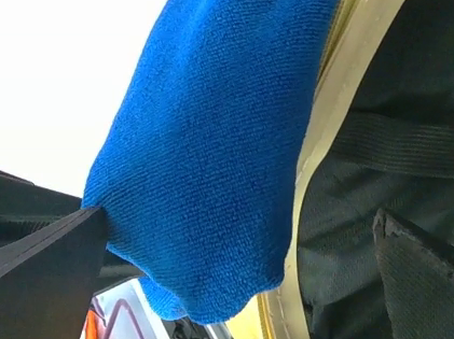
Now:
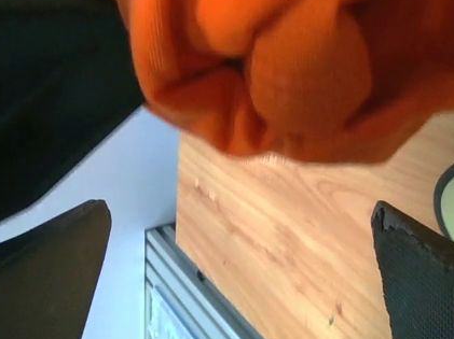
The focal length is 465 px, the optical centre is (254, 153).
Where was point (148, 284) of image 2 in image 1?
hidden
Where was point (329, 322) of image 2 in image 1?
hidden
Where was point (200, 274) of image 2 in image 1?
hidden
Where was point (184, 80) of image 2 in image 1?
moved
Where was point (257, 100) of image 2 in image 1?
moved
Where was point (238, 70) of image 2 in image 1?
moved
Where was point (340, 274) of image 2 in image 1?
hidden
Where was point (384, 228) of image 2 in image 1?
on the gripper
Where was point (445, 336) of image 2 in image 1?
on the gripper
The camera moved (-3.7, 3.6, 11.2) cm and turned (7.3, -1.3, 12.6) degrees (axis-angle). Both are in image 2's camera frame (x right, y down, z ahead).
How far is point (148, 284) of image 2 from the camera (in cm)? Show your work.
Match in image 1: hidden, so can't triangulate
Estimated depth ≈ 58.0 cm
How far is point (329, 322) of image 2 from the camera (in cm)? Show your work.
Match in image 1: hidden, so can't triangulate
Estimated depth ≈ 31.7 cm
